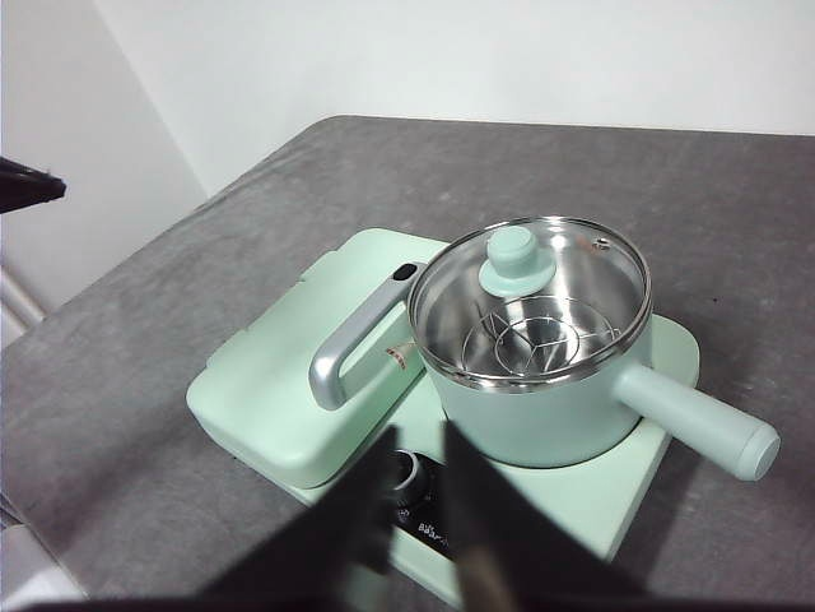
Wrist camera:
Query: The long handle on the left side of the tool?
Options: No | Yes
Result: No
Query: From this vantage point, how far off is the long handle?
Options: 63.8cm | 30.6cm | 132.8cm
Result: 30.6cm
